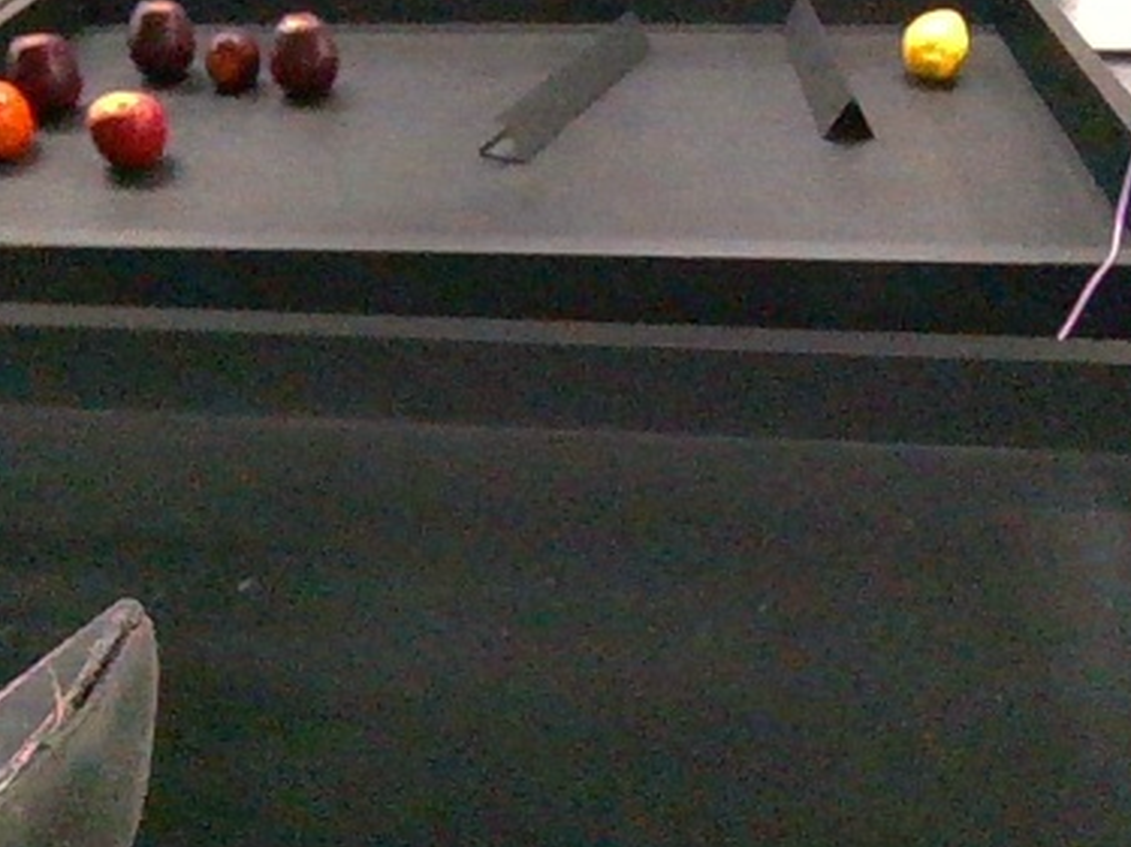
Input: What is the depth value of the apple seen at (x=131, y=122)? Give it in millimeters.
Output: Maybe 1147 mm.
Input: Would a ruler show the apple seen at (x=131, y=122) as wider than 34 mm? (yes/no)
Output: Yes
